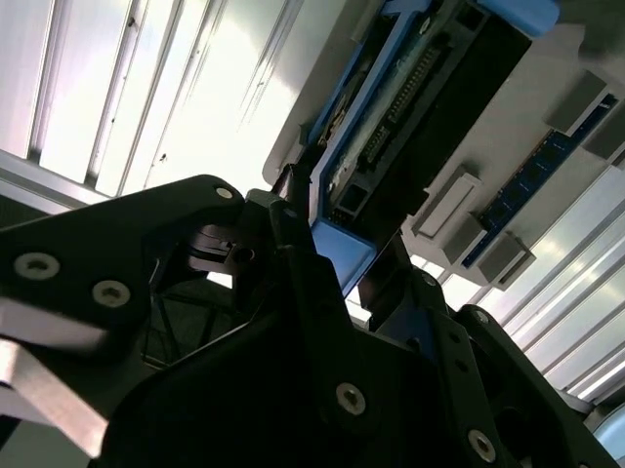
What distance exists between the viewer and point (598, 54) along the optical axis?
4.30 inches

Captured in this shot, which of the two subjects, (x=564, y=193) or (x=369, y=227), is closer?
(x=369, y=227)

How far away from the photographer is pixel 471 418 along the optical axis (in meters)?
0.071

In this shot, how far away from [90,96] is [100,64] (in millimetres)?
22

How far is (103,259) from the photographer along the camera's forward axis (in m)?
0.069

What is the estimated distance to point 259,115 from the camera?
25.6 centimetres

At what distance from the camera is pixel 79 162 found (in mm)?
270

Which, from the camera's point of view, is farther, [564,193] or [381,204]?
[564,193]

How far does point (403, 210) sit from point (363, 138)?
0.080 feet

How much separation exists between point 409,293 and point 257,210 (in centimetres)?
5.1

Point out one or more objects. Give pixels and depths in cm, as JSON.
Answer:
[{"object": "disk", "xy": [391, 117], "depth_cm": 10.7}]

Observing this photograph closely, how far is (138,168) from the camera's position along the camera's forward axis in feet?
0.899

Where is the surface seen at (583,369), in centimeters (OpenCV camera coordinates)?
(26.6, 13.4, 37.4)

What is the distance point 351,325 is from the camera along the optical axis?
0.079m

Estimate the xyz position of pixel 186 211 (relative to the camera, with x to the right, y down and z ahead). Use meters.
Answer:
(-0.029, -0.005, 0.092)

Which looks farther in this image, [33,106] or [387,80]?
[33,106]

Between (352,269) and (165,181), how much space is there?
202 millimetres

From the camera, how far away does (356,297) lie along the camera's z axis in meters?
0.326
